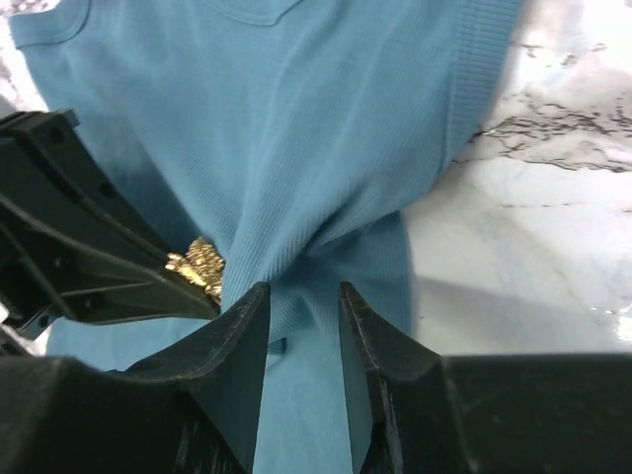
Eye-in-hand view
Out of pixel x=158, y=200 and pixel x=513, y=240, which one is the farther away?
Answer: pixel x=158, y=200
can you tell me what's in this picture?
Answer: a rumpled blue-teal cloth lies on a white marble-patterned surface, with black gripper fingers at the bottom and another dark gripper-like device reaching in from the left.
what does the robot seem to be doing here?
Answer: handling or folding a piece of cloth
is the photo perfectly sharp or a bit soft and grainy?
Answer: a bit soft and grainy
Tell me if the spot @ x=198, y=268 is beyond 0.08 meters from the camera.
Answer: yes
